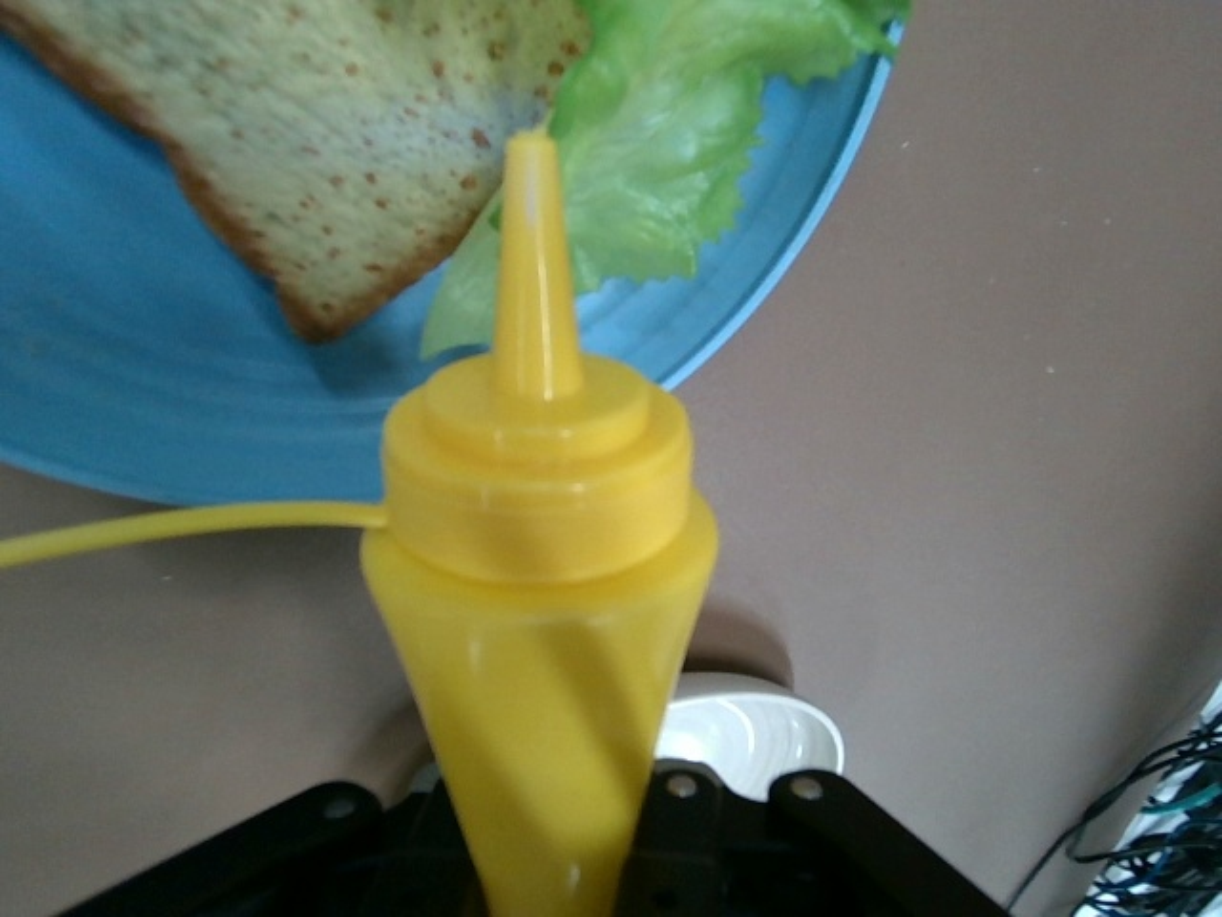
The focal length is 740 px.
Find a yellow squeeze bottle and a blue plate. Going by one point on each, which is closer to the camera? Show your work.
Yellow squeeze bottle: at (537, 564), depth ≈ 8.0 cm
Blue plate: at (159, 383), depth ≈ 14.2 cm
Comparison: 8.0 < 14.2
Closer to the camera: yellow squeeze bottle
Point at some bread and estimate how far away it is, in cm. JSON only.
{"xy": [333, 132], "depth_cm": 11.9}
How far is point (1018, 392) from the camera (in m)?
0.264
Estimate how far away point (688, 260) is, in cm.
14.6
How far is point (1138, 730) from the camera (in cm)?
54.1
